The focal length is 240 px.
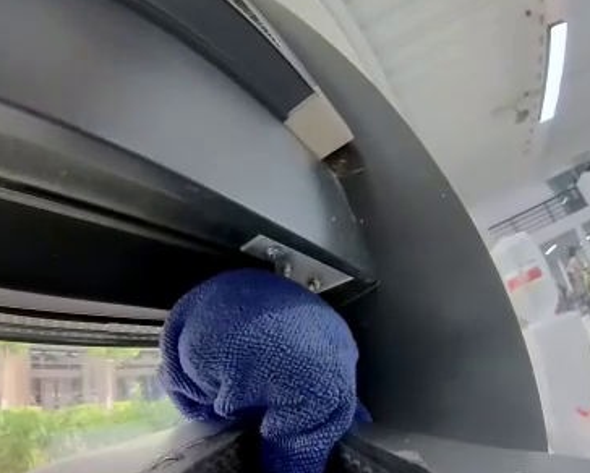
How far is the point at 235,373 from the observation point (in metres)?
0.066

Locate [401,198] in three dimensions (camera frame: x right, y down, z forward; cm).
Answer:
(5.0, -1.9, 11.5)

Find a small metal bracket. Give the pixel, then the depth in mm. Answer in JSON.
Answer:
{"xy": [299, 264], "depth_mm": 94}

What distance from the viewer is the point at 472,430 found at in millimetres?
66

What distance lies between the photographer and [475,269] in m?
0.088

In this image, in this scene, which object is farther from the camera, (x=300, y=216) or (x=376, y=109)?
(x=376, y=109)

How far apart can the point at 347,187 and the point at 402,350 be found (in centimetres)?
8.6

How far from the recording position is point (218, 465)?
0.050 m

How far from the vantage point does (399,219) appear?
4.43 inches

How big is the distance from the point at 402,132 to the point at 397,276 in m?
0.076

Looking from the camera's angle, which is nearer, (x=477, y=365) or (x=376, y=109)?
(x=477, y=365)

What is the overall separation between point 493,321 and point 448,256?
32mm

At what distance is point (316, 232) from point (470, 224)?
6.6 cm

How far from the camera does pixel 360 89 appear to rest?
0.151 meters

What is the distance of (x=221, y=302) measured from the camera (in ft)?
0.245

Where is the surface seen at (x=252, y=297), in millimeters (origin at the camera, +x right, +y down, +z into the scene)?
(-14, 20, 76)

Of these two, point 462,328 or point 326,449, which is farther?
point 462,328

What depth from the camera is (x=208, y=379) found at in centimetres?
6.6

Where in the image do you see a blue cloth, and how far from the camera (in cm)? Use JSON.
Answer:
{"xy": [266, 373], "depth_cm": 6.6}
